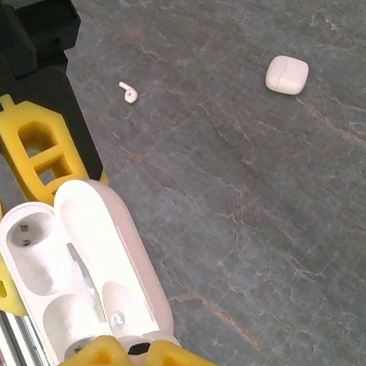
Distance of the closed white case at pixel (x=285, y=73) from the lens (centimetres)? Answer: ~44.6 cm
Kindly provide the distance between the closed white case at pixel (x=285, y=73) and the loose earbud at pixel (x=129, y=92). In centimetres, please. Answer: ~18.2 cm
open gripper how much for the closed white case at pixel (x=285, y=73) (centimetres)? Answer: ~4.5 cm
